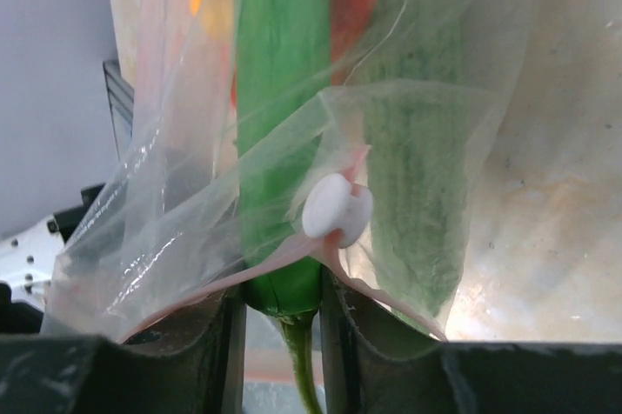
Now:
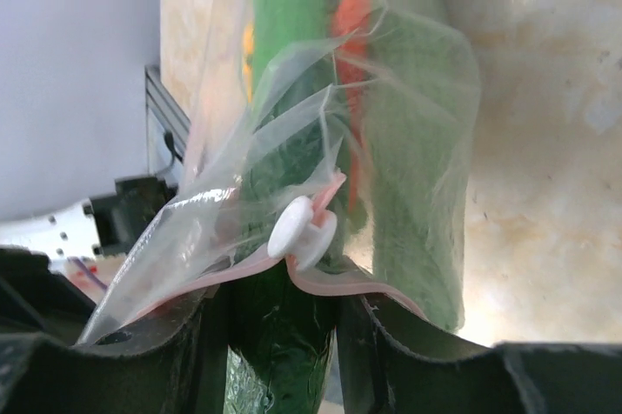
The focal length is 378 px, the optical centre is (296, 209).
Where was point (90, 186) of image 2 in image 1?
[60, 199]
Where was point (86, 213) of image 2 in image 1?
[51, 231]
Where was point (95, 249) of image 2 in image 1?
[67, 269]
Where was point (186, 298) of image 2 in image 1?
on the gripper
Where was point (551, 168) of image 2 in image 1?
[610, 113]
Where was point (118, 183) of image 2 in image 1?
[84, 192]
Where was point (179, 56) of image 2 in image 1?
[137, 44]
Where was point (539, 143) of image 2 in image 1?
[593, 84]
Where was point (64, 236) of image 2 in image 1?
[31, 259]
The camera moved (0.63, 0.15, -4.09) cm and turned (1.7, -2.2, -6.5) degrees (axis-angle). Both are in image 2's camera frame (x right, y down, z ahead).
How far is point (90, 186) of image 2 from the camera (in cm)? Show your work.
In image 1: (60, 199)
Lens distortion: small
Corrected for the turn = (60, 199) rotated by (-1.7, 2.2, 6.5) degrees = (82, 185)
Disparity in x = 82 - 90 = -8 px, too small to triangulate
Depth by eye ≈ 73.8 cm
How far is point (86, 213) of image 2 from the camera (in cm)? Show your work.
In image 1: (51, 231)
Lens distortion: small
Corrected for the turn = (51, 231) rotated by (-1.7, 2.2, 6.5) degrees = (69, 215)
Disparity in x = 69 - 86 = -17 px
Pixels from centre = 69 - 296 = -227 px
Depth = (focal length × move right - pixels from centre × move ahead) / disparity = (378 × 0.63 - (-227) × (-4.09)) / (-17) = (238.14 - 928.43) / (-17) = -690.29 / (-17) = 40.6 cm
